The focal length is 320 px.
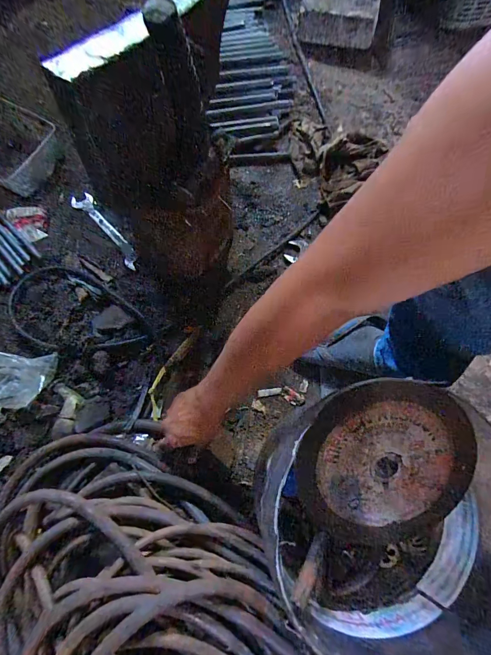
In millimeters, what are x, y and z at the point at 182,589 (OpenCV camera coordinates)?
(-72, 298, 362)

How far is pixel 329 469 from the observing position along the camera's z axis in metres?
0.34

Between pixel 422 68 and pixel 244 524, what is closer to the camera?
pixel 244 524

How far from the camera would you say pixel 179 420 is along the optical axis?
0.45 meters

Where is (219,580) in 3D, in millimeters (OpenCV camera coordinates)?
(-32, 306, 385)

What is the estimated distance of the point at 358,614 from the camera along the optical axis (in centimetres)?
35.0

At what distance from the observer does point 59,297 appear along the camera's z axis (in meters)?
0.64

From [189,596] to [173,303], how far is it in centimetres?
45.0

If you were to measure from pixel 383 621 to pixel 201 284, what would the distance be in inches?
21.74

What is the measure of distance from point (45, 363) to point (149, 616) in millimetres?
432

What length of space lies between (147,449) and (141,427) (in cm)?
3.7

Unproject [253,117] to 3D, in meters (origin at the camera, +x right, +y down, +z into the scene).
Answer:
(0.018, -0.504, 0.765)

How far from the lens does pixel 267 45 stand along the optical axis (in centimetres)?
81.3

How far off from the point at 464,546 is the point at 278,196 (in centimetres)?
67.5

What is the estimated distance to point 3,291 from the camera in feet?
2.10

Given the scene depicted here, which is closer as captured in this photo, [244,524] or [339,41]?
[244,524]

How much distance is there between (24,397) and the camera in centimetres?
55.0

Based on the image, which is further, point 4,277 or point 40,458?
point 4,277

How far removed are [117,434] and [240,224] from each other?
1.553 ft

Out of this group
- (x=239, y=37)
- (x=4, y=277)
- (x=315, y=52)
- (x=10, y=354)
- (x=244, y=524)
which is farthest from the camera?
(x=315, y=52)

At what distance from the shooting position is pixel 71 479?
0.50m

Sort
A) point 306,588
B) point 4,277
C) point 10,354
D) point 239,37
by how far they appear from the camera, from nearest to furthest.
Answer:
point 306,588
point 10,354
point 4,277
point 239,37

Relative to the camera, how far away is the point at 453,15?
84.9 centimetres
